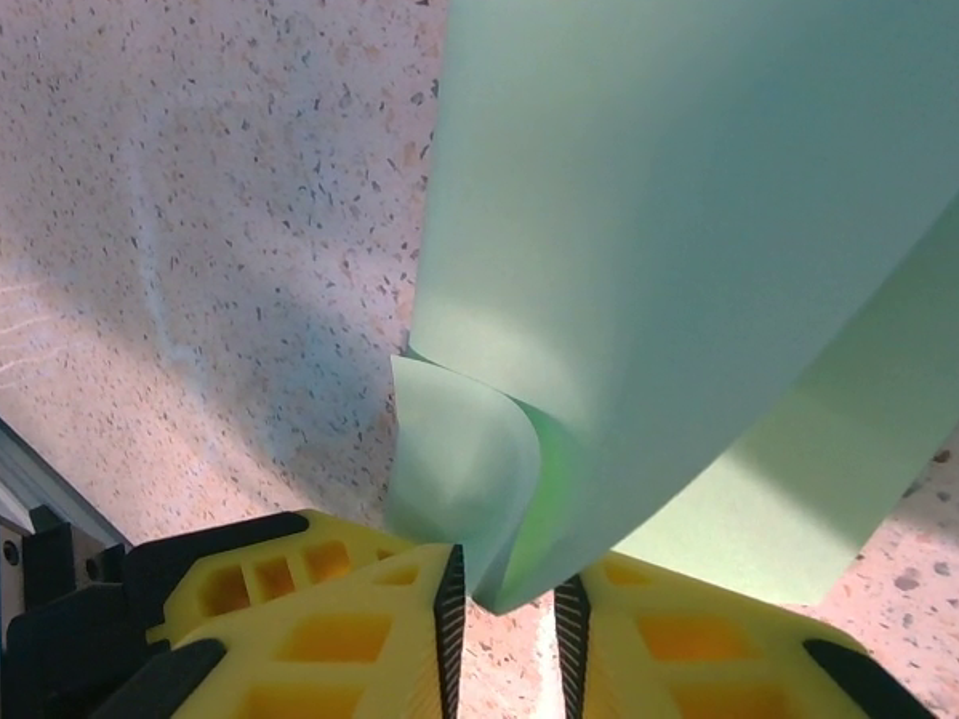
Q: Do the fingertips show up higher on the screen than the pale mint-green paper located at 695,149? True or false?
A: False.
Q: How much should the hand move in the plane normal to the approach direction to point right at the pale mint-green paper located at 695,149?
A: Right 2.7 centimetres; up 5.7 centimetres.
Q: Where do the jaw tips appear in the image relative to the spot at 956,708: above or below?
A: Above.
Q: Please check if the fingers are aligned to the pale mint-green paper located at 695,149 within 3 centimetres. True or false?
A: False.
